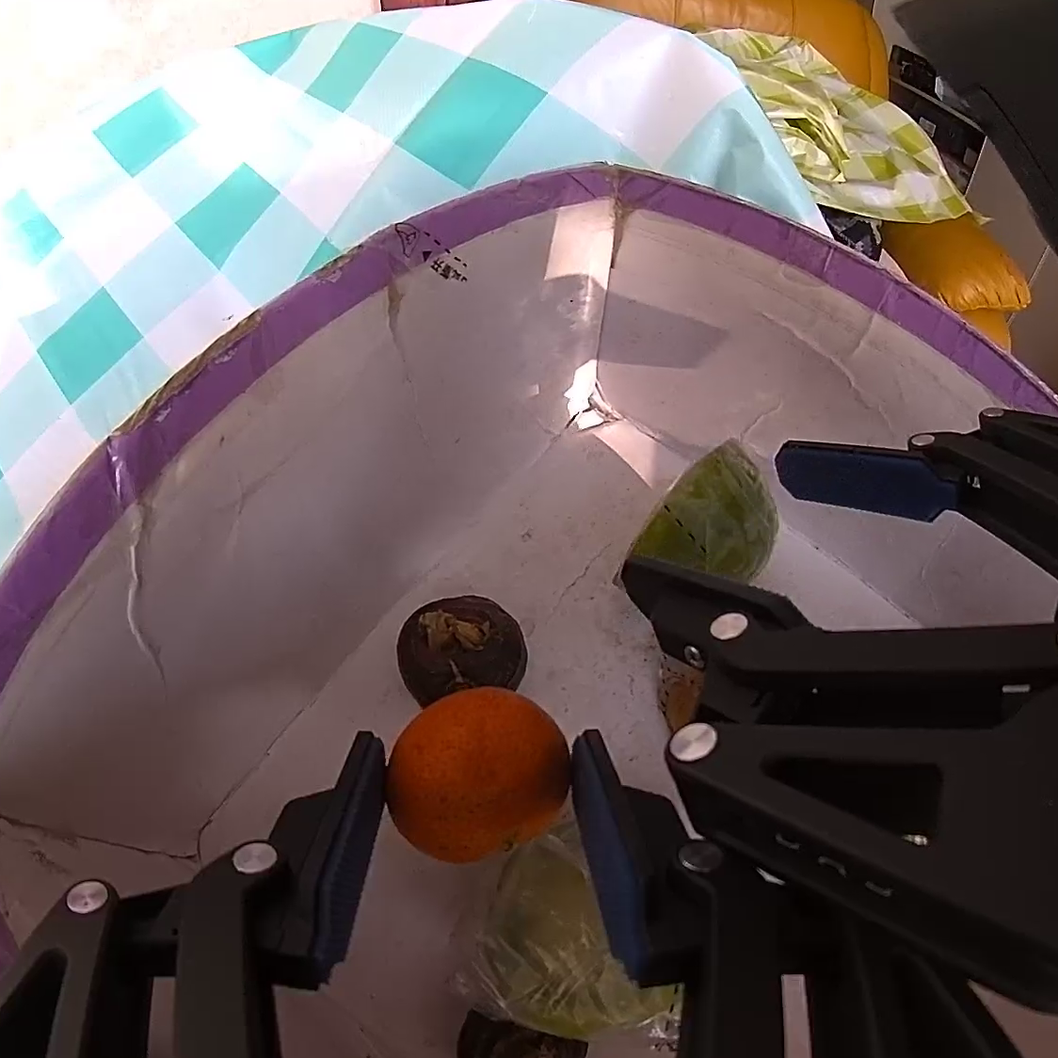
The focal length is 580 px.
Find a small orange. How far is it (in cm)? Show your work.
Location: (480, 766)
Endpoints: (448, 696), (504, 849)
Apparent span = sqrt((504 - 448)^2 + (849 - 696)^2) = 163 px
True span: about 3.1 cm
Depth = focal length * true span / apparent span = 580 * 3.1 / 163 = 11.0 cm
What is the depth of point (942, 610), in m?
0.179
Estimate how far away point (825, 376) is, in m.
0.156
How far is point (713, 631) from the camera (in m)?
0.099
